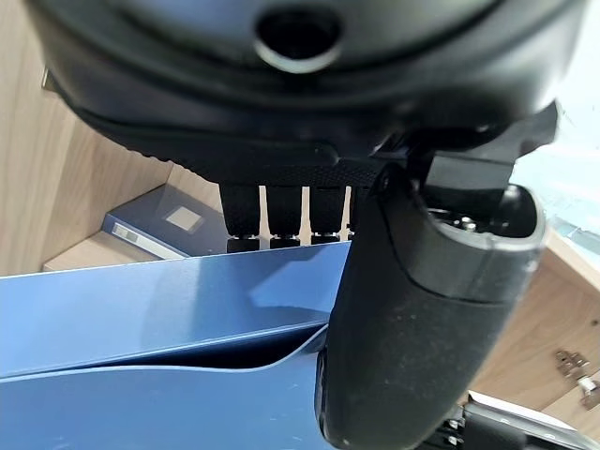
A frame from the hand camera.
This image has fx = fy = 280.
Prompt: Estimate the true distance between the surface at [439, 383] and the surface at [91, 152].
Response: about 0.41 m

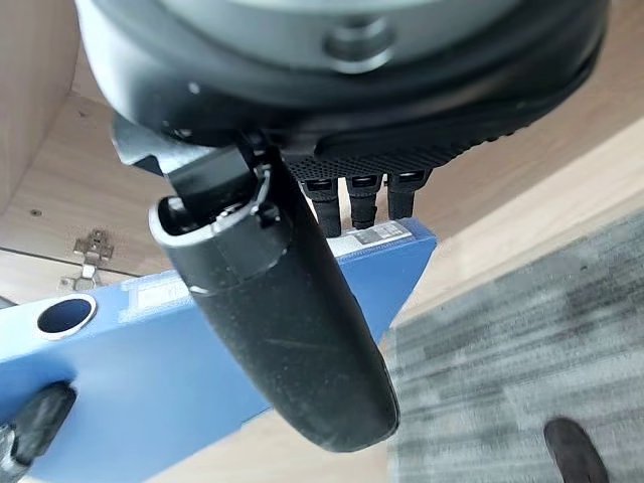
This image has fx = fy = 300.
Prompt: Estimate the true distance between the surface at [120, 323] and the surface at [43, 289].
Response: about 0.36 m

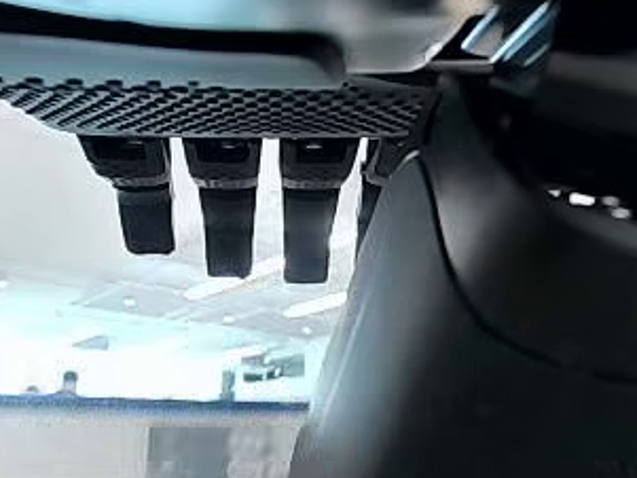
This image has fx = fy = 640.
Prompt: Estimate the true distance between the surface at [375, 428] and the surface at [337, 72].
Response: about 0.04 m

